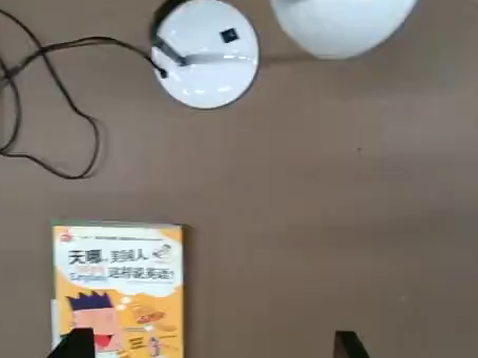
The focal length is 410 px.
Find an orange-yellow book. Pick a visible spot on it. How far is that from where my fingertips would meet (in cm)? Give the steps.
Where the fingertips would meet: at (216, 336), depth: about 15.6 cm
Orange-yellow book: at (118, 304), depth: about 57.1 cm
Forward = object depth - fingertip depth = 57.1 - 15.6 = 41.5 cm
Right of the fingertips: about -16.0 cm
Down from the fingertips: about 9.1 cm
Distance = sqrt(forward^2 + right^2 + down^2) = sqrt(41.5^2 + (-16.0)^2 + 9.1^2) = 45.4 cm
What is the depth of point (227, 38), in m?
0.535
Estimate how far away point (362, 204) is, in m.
0.569
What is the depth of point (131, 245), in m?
0.560
